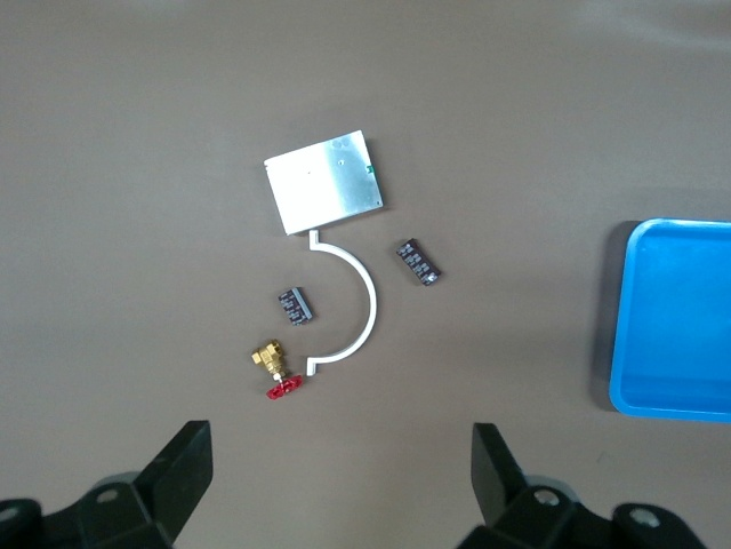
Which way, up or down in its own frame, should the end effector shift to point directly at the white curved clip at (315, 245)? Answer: Up
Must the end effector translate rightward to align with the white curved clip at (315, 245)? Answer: No
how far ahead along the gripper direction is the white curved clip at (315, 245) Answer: Approximately 42.7 cm
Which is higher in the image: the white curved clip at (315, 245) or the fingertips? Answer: The white curved clip at (315, 245)
